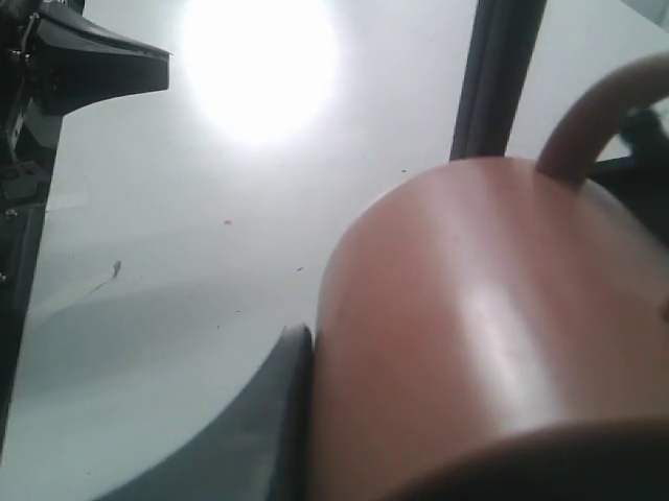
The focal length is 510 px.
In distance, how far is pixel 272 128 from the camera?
529mm

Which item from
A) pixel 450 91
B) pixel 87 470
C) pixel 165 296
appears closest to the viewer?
pixel 87 470

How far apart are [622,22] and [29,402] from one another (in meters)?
0.70

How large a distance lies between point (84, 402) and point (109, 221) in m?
0.16

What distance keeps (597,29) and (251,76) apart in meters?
0.41

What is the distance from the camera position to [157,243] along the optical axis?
16.76 inches

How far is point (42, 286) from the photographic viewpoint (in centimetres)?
39.4

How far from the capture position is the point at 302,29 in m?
0.67

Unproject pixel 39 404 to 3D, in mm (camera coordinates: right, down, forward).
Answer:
(-187, 111, 330)

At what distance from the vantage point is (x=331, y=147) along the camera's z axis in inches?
19.82

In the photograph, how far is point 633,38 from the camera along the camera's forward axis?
0.58 m

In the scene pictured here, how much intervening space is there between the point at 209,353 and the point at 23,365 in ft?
0.40

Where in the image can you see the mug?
[482, 325]

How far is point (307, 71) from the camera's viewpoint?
0.60 meters

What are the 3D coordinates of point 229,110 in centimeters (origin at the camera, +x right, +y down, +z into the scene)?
(-11.1, -12.9, 55.3)

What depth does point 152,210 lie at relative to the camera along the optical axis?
0.45 metres

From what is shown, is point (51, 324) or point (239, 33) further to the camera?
point (239, 33)

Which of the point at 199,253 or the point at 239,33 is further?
the point at 239,33
